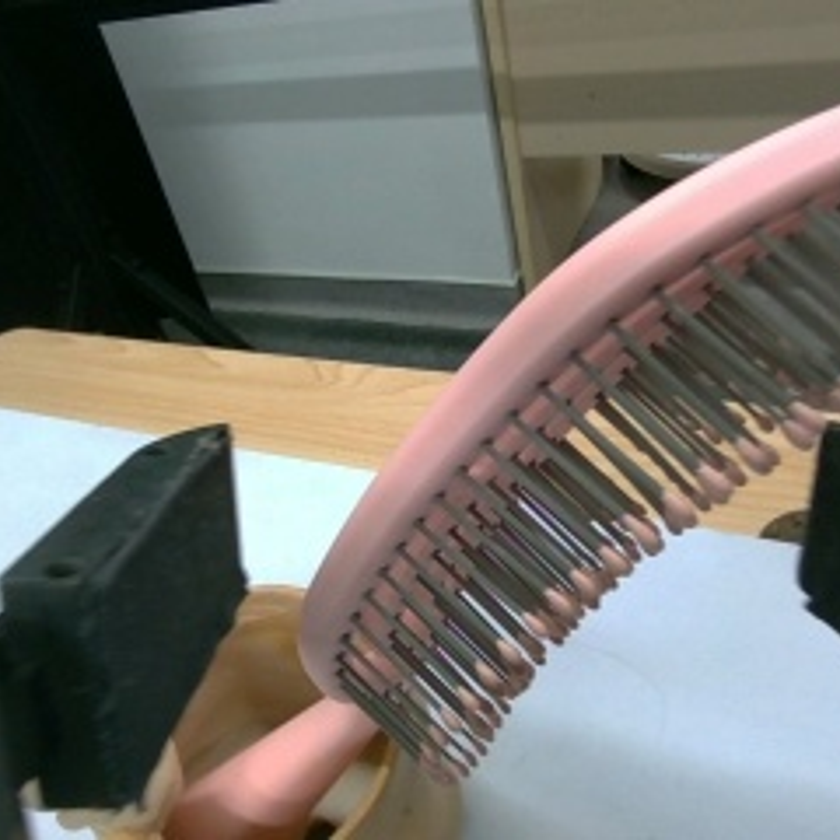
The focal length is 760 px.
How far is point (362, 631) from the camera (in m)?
0.09
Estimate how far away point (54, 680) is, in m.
0.07
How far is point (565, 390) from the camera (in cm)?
7.1
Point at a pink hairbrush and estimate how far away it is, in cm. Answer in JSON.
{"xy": [442, 582], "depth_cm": 8.1}
